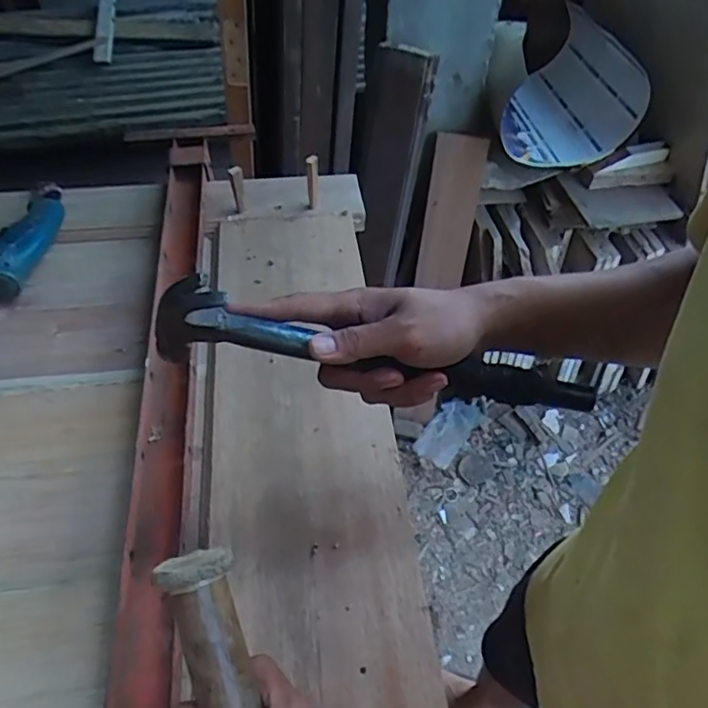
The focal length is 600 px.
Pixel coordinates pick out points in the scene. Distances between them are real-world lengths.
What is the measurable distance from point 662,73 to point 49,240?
121.4 centimetres

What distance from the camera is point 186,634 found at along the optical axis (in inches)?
13.13

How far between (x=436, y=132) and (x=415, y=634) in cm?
97.1

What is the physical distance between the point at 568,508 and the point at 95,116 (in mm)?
2266

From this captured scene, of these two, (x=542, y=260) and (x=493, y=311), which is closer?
(x=493, y=311)

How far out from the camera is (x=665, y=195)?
4.183 ft

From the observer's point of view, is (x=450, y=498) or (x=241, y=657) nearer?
(x=241, y=657)

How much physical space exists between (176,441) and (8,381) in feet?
0.699

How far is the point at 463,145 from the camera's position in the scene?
122.8cm

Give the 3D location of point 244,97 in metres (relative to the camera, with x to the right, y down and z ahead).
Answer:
(-0.185, -0.431, 1.004)

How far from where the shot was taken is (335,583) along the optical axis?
0.522 metres

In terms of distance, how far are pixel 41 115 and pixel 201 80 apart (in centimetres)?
64.4

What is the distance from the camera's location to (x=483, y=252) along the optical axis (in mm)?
1352

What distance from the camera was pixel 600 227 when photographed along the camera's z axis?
4.109 ft

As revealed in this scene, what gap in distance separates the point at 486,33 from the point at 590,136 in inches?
13.10

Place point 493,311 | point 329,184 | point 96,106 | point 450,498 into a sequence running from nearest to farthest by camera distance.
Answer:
point 493,311, point 329,184, point 450,498, point 96,106

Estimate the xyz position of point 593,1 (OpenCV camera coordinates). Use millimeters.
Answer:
(524, -773, 1306)

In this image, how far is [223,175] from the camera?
2.938 feet

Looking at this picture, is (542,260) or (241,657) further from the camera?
(542,260)

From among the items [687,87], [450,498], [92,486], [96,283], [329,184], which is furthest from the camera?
[450,498]

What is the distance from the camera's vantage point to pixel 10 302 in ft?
2.406

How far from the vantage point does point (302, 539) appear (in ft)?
1.796

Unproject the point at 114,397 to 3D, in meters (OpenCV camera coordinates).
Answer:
(-0.261, 0.047, 0.650)
